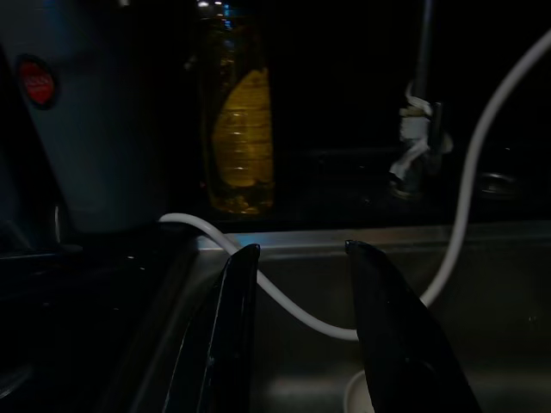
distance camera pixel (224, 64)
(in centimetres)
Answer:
36.8 cm
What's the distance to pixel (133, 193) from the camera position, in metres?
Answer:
0.366 m
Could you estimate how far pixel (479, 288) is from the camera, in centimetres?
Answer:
38.4 cm
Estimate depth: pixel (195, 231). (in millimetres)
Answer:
391 mm
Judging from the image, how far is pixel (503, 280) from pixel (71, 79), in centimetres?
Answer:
48.1 cm
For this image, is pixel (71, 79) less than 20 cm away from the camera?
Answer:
no
